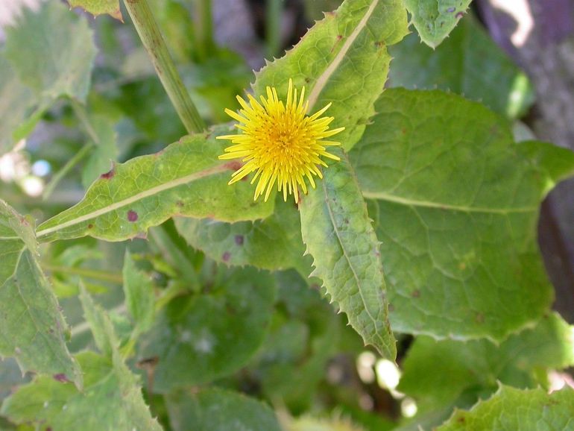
<question>Estimate the camera's range to the leaf midrib near x=136, y=197. Roughly is fine.</question>
<answer>approximately 7 inches</answer>
<question>What is the depth value of the green leaf near x=158, y=193? Roughly is fine.</question>
<answer>approximately 7 inches</answer>
